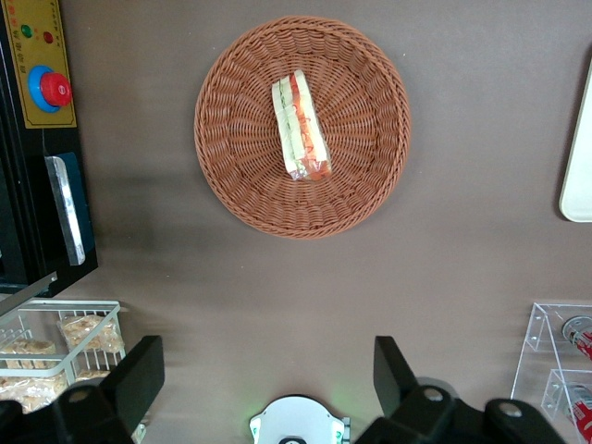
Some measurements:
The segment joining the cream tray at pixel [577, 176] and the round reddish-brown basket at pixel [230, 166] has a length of 51.2cm.
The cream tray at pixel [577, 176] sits 52.2cm from the camera.
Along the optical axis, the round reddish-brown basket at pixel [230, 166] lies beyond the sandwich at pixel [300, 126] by 10.2cm.
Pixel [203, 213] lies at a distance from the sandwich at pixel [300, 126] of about 23.9cm.
